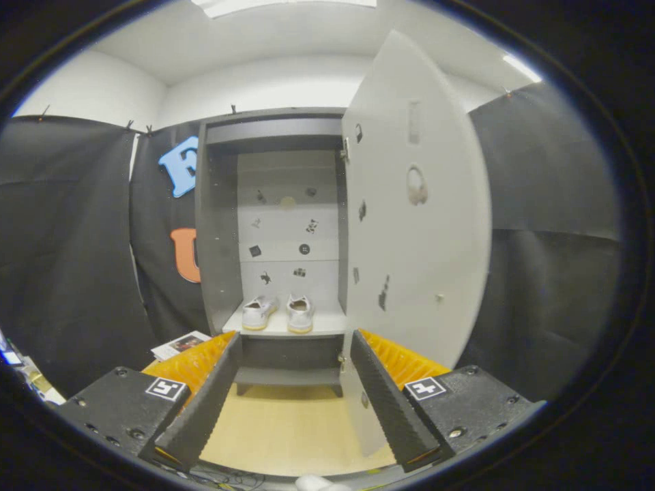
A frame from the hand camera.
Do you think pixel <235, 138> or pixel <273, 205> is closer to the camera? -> pixel <235, 138>
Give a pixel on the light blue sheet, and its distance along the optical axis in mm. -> This photo doesn't show any light blue sheet.
